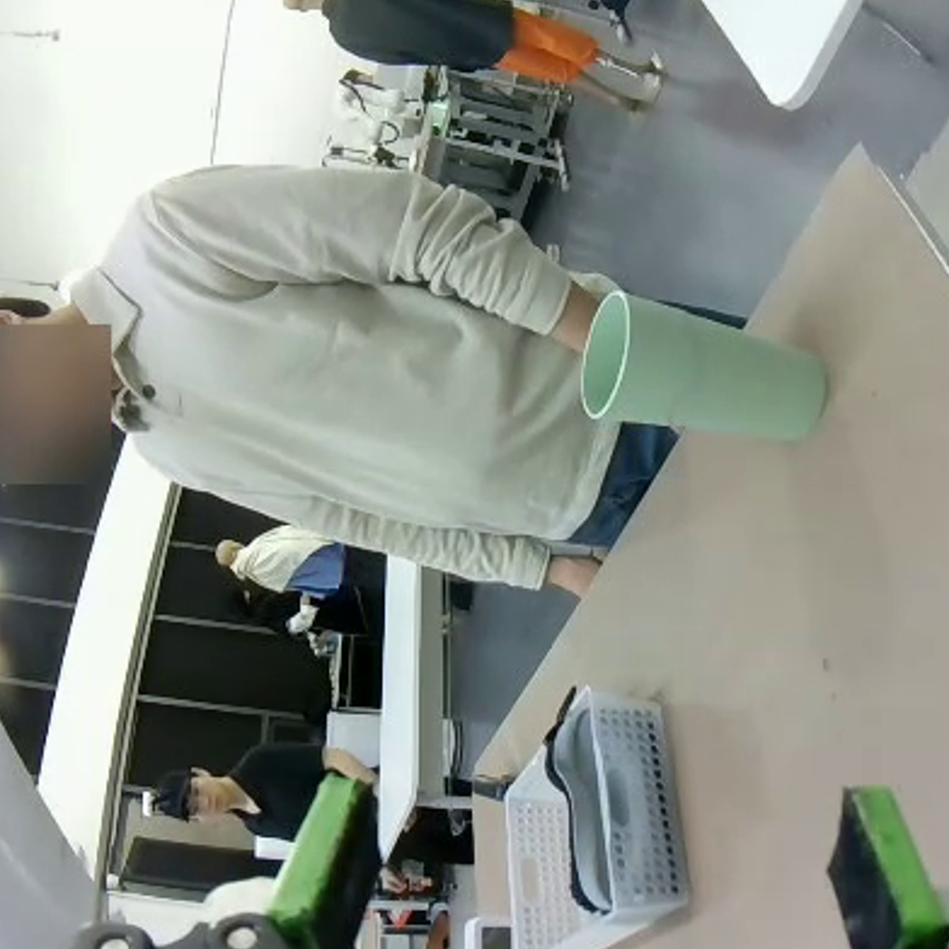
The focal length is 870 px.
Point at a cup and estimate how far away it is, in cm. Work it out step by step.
Position in the image: (712, 381)
Edge pixels: (583, 349), (818, 416)
Span in the image = √((818 - 583)² + (416 - 349)²) = 244 px
Real span ≈ 17.2 cm
Distance = focal length · real span / span in the image = 870 · 17.2 / 244 = 61.3 cm
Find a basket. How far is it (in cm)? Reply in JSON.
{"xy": [630, 834], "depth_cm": 69.7}
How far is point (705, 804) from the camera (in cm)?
68.2
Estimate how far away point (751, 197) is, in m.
2.608
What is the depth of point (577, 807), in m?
0.718
